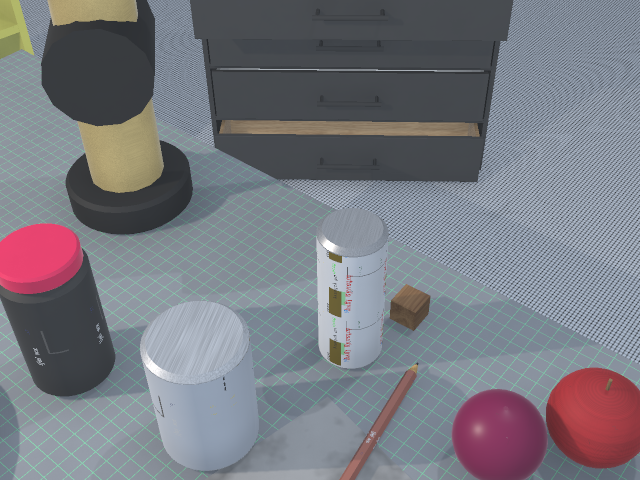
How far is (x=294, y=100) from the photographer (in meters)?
1.857

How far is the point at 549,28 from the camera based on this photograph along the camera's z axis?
2517mm

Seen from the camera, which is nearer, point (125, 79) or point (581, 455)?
point (581, 455)

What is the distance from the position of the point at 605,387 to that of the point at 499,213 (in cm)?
132.7

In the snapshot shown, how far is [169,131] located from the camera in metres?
0.919

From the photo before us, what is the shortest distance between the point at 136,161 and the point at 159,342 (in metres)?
0.273

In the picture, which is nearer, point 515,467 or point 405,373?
point 515,467

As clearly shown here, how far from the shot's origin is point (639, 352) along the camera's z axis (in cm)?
155.4

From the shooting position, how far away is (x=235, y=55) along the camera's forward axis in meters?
1.785

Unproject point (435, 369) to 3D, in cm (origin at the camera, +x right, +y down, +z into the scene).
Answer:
(9.4, 10.6, 66.2)

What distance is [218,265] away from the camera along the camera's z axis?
0.756m

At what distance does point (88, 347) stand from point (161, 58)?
1920mm

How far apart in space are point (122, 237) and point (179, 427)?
0.281m

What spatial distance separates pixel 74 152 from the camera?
2.925ft

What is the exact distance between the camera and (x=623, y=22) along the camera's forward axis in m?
2.540

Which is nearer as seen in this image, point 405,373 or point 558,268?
point 405,373

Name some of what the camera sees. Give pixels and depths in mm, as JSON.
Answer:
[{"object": "ball", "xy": [499, 436], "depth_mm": 542}]

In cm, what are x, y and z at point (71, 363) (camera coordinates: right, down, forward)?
(-18.9, 9.4, 61.6)
